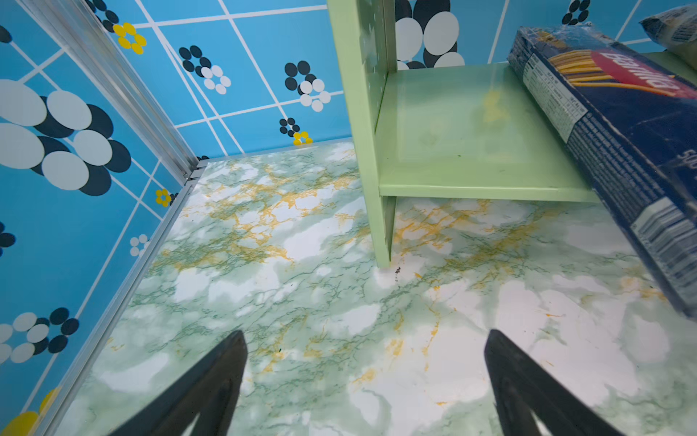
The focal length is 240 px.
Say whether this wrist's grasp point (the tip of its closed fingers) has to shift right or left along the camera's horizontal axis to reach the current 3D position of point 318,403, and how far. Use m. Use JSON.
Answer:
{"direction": "left", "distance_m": 0.035}

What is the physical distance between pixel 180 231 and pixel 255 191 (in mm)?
117

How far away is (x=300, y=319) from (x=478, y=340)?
172 mm

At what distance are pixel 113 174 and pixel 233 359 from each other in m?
0.43

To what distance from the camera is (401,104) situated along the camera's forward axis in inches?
9.93

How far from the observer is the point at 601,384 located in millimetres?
190

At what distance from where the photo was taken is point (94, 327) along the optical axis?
0.31 metres

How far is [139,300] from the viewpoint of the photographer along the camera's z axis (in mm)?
289

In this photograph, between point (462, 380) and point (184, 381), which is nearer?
point (184, 381)

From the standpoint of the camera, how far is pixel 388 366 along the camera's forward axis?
21.6 cm

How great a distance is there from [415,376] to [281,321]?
13.8cm

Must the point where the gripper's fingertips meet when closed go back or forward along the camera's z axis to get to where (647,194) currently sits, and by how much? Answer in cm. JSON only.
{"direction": "forward", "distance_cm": 2.1}

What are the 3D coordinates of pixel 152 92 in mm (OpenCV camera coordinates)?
(-349, -178, 410)

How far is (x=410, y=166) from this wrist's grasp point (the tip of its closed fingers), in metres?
0.13

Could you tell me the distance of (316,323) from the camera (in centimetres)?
24.7

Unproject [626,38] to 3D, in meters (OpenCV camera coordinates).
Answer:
(0.453, -0.264, 0.410)

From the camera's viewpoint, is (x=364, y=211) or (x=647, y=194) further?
(x=364, y=211)

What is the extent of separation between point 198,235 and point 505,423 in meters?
0.38

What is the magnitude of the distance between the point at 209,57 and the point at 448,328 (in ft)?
1.59

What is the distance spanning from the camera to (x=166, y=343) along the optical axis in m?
0.25

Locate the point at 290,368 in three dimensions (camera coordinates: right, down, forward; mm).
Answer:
(-63, 141, 224)

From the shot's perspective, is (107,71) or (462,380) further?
(107,71)

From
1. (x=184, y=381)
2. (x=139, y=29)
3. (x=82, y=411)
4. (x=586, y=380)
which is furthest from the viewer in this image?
(x=139, y=29)

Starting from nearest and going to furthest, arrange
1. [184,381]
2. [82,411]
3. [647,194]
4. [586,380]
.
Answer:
[184,381]
[647,194]
[586,380]
[82,411]

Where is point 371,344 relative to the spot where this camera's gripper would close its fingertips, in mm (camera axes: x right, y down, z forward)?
(11, 71, 133)

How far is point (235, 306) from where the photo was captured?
0.27 meters

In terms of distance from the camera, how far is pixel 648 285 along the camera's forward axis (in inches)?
9.06
